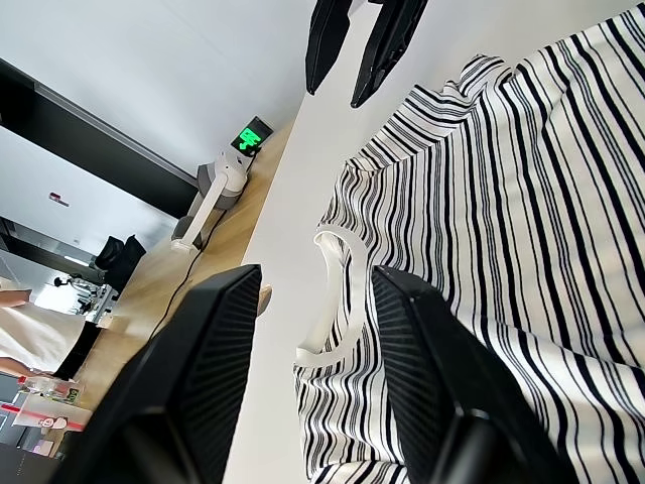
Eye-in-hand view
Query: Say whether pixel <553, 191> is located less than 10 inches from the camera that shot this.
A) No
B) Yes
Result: B
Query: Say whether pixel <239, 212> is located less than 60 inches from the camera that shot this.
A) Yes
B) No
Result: A
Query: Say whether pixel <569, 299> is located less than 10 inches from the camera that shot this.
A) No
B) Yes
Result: B
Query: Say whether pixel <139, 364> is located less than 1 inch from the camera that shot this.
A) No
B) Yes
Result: A
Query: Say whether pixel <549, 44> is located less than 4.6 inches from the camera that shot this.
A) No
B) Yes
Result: A
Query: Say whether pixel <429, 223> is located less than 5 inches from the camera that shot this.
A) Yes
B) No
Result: B
